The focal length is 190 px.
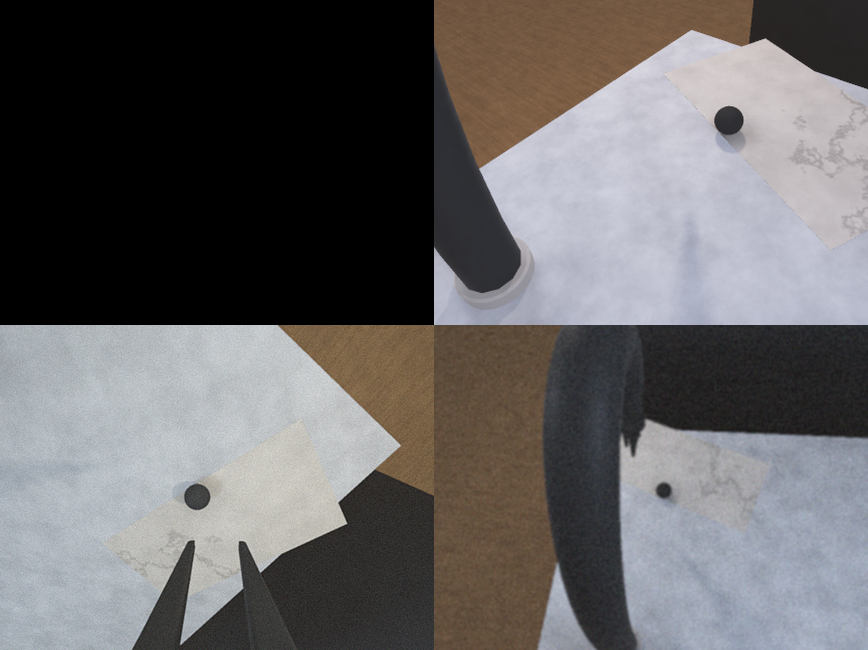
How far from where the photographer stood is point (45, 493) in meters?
0.335

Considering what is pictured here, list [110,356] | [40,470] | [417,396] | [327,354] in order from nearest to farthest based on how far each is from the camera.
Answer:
[110,356], [40,470], [327,354], [417,396]

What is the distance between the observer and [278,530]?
378 millimetres

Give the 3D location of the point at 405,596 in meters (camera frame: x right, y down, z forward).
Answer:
(0.417, 0.241, 0.413)

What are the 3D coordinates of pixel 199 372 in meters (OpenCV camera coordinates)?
(-0.025, -0.159, 0.257)

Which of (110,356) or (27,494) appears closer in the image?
(110,356)

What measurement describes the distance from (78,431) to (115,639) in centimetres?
59.9

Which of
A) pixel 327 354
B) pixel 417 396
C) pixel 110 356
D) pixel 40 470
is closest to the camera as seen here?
pixel 110 356

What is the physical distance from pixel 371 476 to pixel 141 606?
0.806 meters

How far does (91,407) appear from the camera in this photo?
0.901ft

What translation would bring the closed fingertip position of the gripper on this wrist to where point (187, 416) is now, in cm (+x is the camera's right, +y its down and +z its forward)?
(-4.4, -14.3, 16.8)

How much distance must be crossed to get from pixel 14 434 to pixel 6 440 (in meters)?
0.019

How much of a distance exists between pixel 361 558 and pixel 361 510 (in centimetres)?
15.4

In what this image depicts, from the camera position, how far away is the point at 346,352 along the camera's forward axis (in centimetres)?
90.8

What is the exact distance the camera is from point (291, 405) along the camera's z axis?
0.277 metres

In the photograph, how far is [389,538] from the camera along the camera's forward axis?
0.493 meters

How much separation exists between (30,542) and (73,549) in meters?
0.083

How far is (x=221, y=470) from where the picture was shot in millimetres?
319

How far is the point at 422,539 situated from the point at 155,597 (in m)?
0.655

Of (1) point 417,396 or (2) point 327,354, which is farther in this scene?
(1) point 417,396

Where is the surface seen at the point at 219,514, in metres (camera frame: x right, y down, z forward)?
(0.005, 0.052, 0.359)

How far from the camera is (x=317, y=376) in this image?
10.28 inches

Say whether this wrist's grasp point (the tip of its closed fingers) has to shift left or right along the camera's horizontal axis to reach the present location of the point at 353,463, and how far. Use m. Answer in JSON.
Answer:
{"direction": "right", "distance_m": 0.234}

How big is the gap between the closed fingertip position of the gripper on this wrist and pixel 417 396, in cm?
148.7

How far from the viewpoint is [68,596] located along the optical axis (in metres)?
0.460
